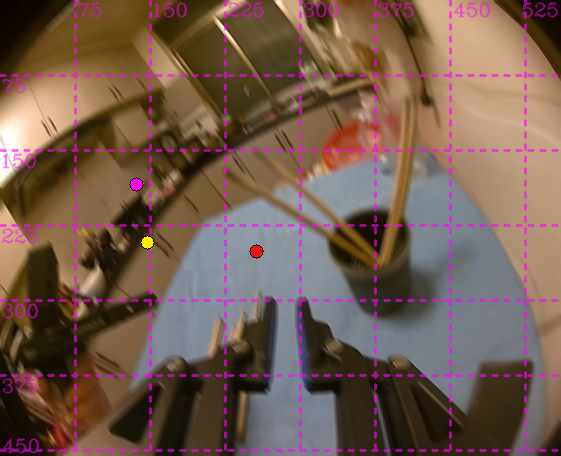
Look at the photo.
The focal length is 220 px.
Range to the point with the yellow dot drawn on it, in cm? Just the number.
106.2

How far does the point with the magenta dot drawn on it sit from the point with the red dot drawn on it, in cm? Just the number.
174.2

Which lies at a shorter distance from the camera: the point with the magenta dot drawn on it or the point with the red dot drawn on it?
point with the red dot drawn on it

